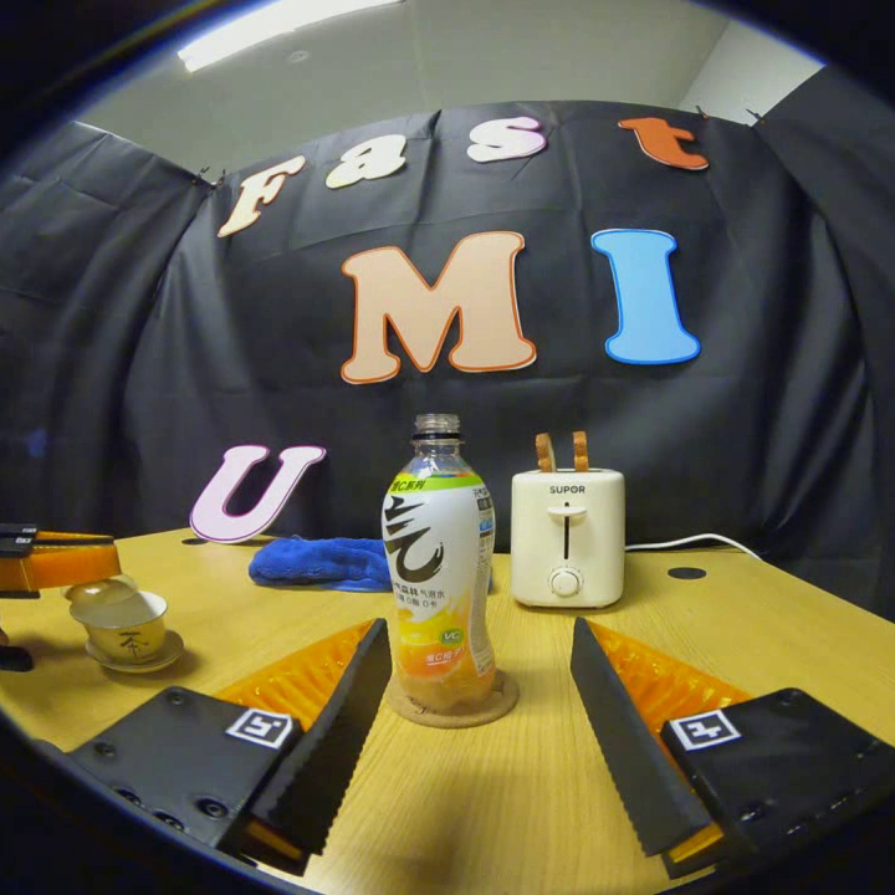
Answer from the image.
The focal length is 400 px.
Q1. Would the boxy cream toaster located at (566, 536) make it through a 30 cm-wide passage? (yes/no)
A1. yes

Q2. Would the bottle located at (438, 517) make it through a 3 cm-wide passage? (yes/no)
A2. no

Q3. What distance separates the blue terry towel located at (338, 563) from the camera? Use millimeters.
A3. approx. 465 mm

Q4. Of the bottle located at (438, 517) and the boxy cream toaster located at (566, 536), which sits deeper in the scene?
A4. the boxy cream toaster

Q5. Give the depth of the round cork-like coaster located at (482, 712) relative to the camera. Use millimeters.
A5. approx. 213 mm

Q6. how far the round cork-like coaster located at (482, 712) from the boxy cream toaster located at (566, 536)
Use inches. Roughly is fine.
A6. approx. 9 in

